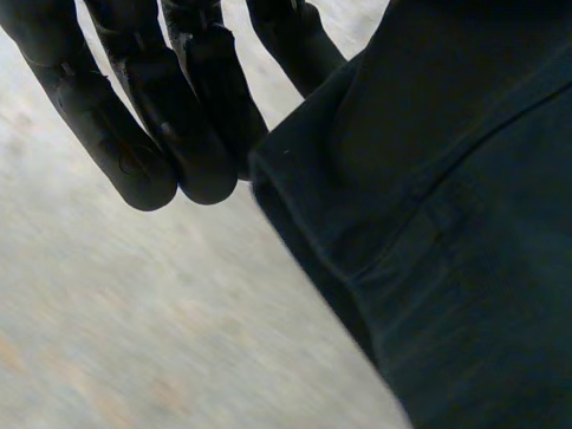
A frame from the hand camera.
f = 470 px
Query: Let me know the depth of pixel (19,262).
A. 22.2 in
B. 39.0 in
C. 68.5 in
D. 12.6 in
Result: A
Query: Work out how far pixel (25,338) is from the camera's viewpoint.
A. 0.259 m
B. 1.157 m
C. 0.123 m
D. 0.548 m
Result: D
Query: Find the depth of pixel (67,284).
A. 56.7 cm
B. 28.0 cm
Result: A
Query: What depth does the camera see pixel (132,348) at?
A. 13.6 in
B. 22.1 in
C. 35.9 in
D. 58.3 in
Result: B
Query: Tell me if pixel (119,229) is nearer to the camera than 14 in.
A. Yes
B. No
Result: B
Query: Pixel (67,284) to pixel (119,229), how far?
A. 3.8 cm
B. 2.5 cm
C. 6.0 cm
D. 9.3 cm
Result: D
